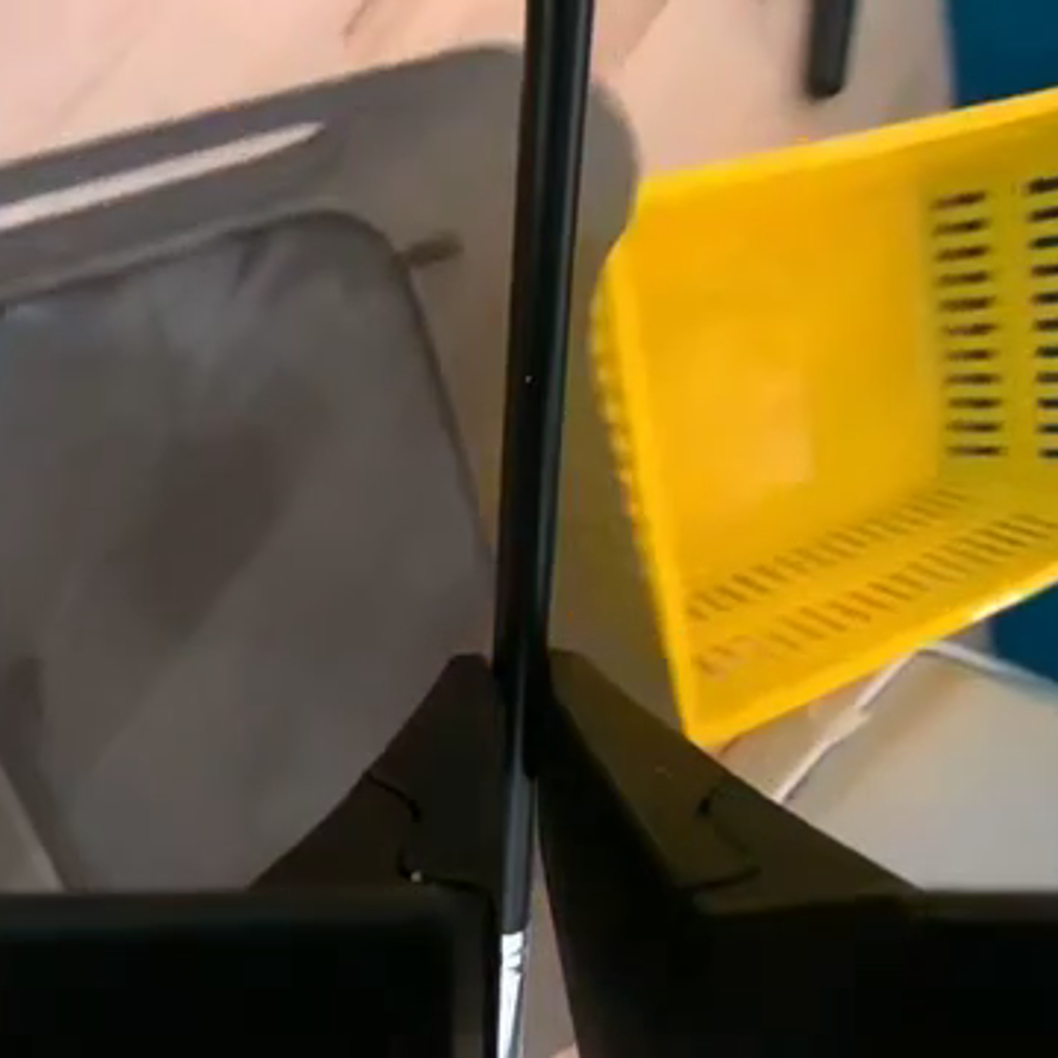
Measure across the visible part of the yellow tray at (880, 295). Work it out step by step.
Actual span ≈ 11.4 cm
Edge pixels: (850, 137), (960, 628)
Apparent span = √((960 - 850)² + (628 - 137)²) = 503 px
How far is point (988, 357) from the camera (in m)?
0.264
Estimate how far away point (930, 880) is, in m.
0.218
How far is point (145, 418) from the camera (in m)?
0.199
